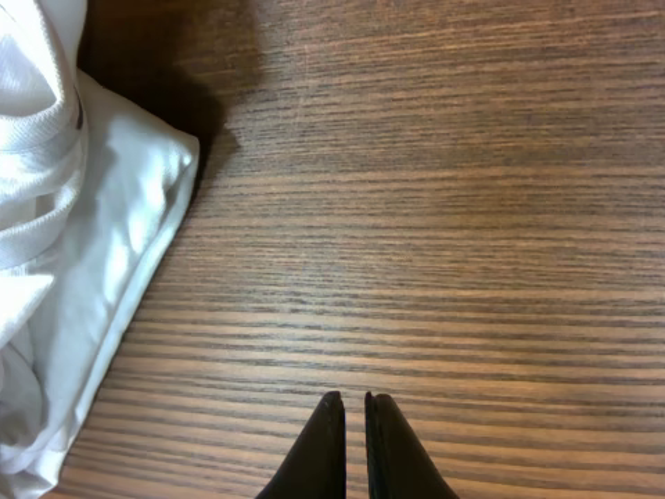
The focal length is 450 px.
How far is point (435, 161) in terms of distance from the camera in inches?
4.57

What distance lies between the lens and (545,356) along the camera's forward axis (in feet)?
0.419

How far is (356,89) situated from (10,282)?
0.353 ft

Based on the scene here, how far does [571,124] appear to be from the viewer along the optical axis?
4.02 inches

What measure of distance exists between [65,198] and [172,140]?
3.1cm

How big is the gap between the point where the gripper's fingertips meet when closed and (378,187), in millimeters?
60

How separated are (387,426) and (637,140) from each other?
86 millimetres

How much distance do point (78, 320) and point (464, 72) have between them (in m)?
0.153

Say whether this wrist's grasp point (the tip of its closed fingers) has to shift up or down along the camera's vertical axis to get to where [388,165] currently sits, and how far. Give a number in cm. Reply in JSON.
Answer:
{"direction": "up", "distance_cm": 5.7}

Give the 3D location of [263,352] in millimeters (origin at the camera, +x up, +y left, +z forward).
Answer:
(-37, 24, 162)

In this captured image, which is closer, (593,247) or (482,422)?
(593,247)

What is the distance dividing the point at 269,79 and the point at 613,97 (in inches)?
3.35

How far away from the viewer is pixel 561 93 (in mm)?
100

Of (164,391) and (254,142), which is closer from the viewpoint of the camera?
(254,142)

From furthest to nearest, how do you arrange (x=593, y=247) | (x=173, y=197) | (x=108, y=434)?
(x=108, y=434), (x=173, y=197), (x=593, y=247)

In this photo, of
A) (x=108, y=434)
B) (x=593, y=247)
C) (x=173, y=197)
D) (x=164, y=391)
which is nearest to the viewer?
(x=593, y=247)

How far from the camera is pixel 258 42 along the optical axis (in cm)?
11.9

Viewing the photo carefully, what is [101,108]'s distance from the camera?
4.99 inches

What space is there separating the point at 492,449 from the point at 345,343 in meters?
0.061

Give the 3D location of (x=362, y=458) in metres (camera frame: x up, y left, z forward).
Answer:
(-0.078, -0.011, 0.167)

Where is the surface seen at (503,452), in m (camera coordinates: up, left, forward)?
(-0.068, -0.057, 0.146)

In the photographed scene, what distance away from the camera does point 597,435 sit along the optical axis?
132 millimetres

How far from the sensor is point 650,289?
0.363ft

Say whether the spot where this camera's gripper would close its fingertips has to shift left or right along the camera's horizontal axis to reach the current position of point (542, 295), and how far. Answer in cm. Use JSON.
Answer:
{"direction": "right", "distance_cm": 5.2}

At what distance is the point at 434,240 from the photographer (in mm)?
125

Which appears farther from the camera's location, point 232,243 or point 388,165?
point 232,243

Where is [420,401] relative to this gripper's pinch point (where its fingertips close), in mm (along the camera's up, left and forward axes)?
(-16, -23, 54)
